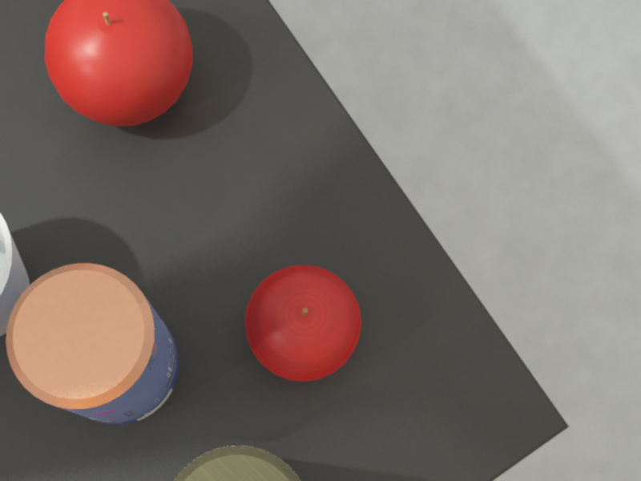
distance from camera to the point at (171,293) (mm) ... 563
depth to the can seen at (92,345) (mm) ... 432
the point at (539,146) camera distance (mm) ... 1335
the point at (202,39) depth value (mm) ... 602
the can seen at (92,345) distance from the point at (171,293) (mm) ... 133
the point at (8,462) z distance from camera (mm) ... 536
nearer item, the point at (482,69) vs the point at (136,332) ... point at (136,332)
